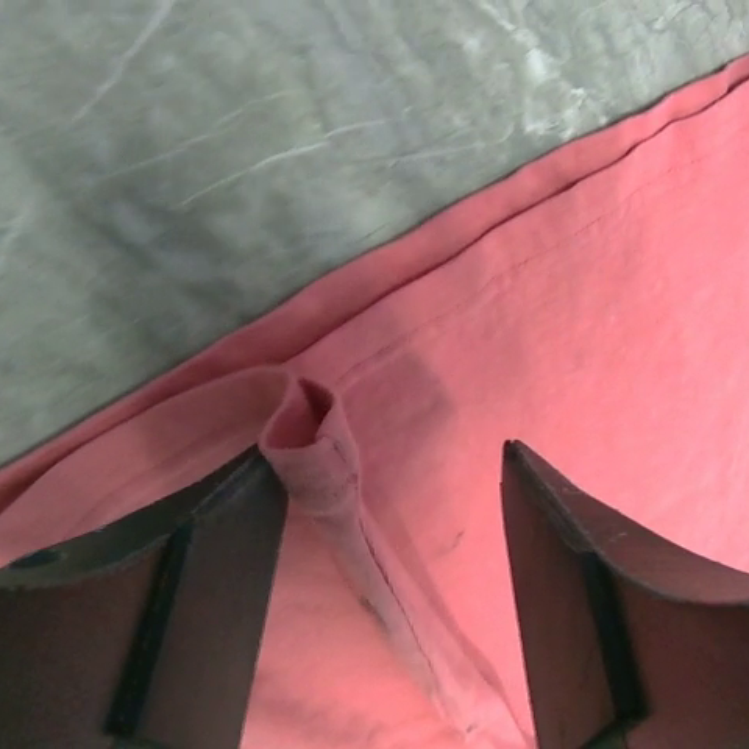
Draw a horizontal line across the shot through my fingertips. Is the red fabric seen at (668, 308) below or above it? In the shot, the red fabric seen at (668, 308) is above the fingertips.
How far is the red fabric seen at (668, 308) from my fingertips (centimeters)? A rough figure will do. 12 centimetres, roughly.
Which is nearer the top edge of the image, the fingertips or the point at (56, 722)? The fingertips are nearer the top of the image than the point at (56, 722).
